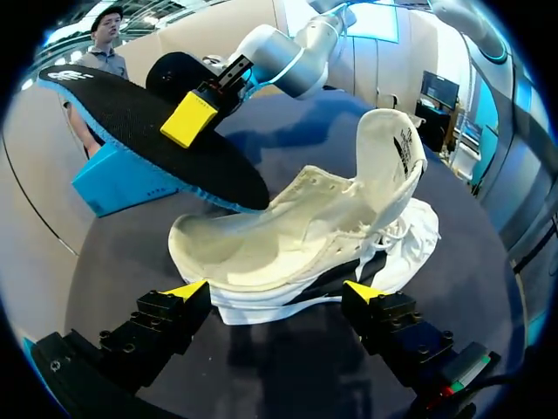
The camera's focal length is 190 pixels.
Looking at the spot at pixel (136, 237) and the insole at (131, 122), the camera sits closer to the insole at (131, 122).
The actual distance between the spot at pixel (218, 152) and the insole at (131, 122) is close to 0.064 metres.
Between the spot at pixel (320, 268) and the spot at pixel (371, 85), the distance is 2.317 metres.
